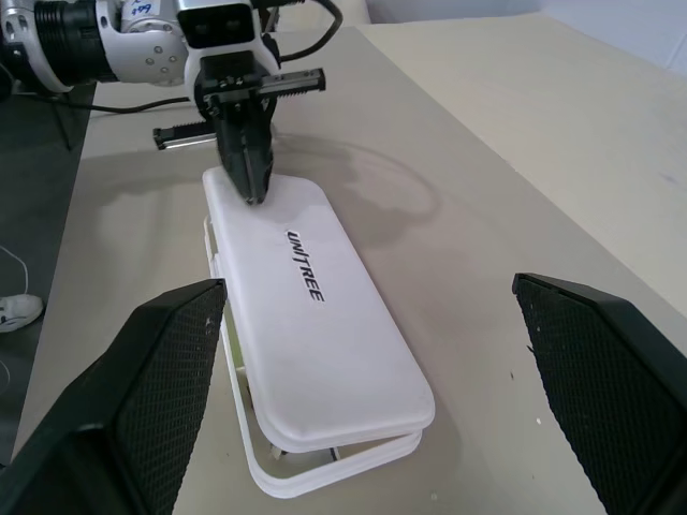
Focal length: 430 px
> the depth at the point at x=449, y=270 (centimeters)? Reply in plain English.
The estimated depth of the point at x=449, y=270 from the camera is 30.1 cm.
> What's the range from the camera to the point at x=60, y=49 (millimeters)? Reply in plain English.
The z-distance from the camera to the point at x=60, y=49 is 300 mm.
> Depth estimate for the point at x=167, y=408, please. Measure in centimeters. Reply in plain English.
From where the picture was taken, the point at x=167, y=408 is about 6.8 cm away.
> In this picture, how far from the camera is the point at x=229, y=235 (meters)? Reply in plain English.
Seen from the camera, the point at x=229, y=235 lies at a depth of 0.240 m.
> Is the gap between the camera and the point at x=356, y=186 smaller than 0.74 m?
Yes.
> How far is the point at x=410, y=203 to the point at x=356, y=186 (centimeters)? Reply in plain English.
Measured in 3D, the distance from the point at x=410, y=203 to the point at x=356, y=186 is 5.0 cm.
